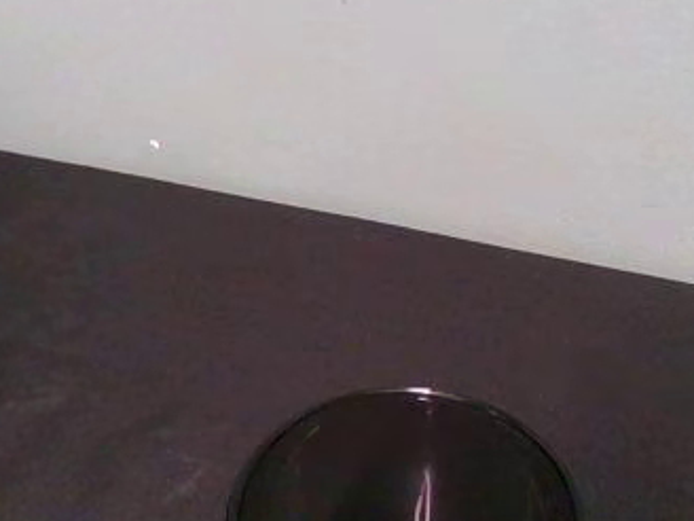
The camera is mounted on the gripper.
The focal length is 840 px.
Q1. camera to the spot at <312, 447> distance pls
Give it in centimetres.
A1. Estimated at 18.2 cm.

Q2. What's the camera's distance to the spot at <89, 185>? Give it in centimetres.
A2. Somewhere near 41.8 cm.

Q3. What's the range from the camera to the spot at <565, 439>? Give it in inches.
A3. 10.0 in.

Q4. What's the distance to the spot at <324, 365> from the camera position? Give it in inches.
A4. It's 11.4 in away.

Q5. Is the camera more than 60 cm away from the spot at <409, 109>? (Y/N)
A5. N

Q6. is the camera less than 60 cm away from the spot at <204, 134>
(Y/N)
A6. Y

